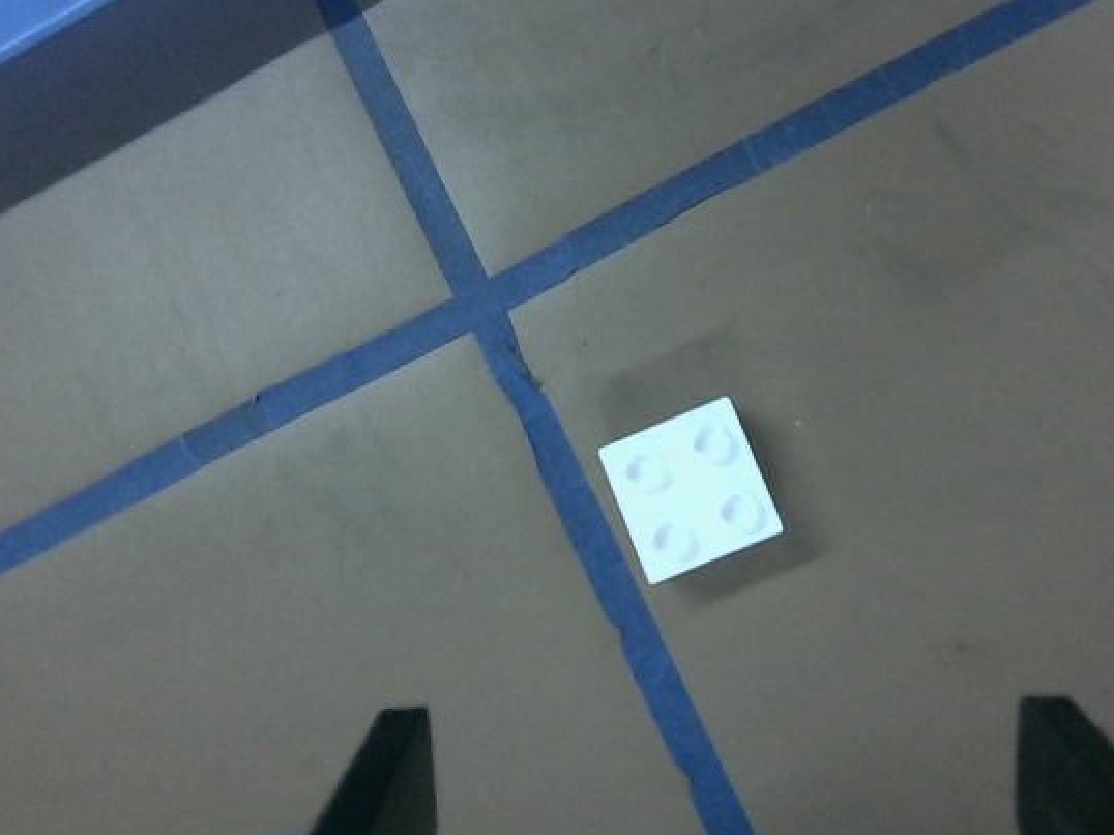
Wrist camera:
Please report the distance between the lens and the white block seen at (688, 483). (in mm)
Around 212 mm
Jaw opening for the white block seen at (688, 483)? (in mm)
Around 31 mm
